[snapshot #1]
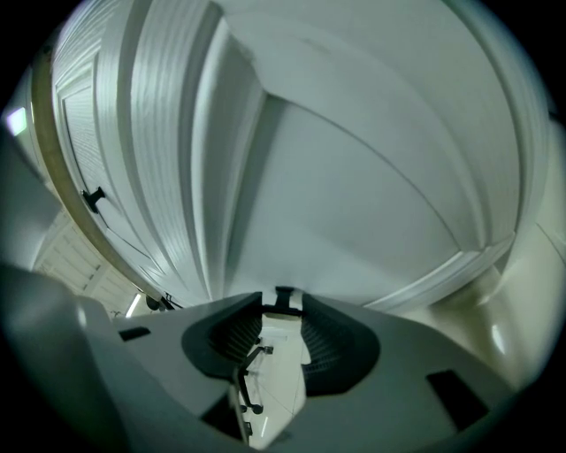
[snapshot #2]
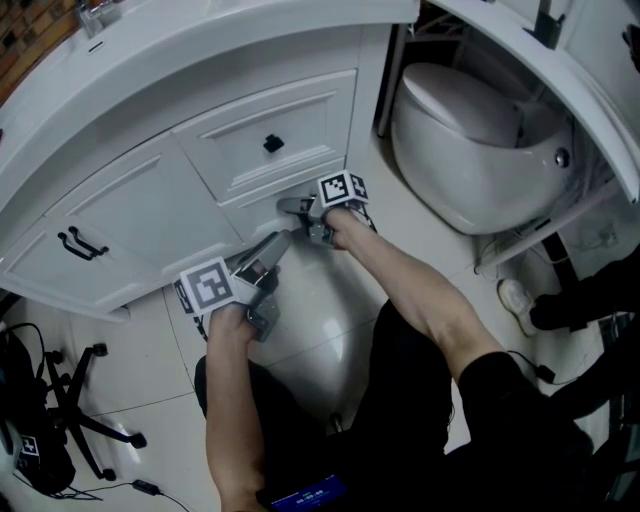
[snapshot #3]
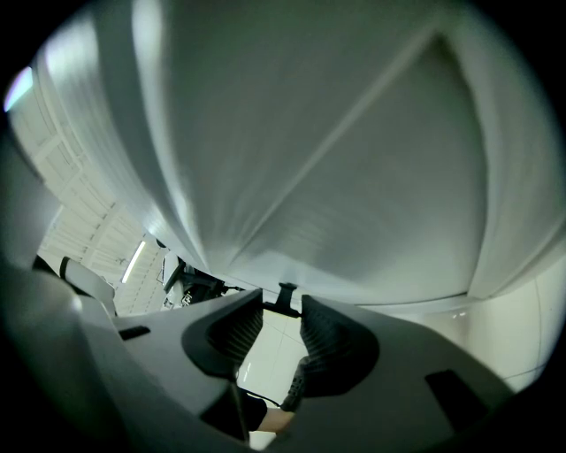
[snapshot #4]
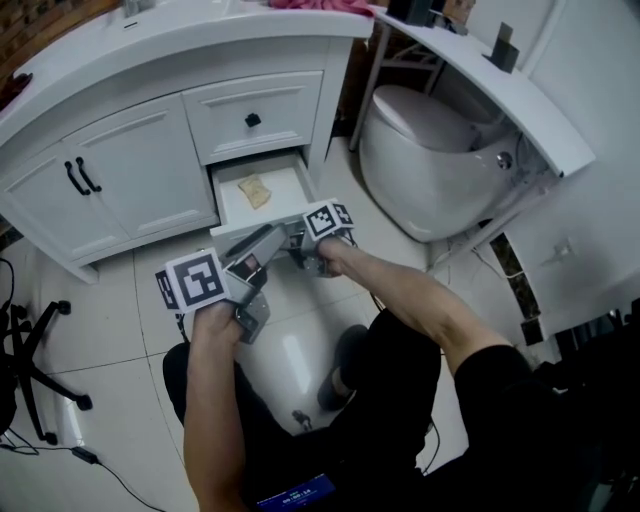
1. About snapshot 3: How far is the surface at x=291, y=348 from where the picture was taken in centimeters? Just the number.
45.3
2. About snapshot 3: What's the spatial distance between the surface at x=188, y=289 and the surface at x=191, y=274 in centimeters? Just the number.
13.3
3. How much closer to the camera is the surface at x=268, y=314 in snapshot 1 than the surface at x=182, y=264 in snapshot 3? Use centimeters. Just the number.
66.1
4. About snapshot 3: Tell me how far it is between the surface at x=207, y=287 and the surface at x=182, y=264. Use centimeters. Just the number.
22.5
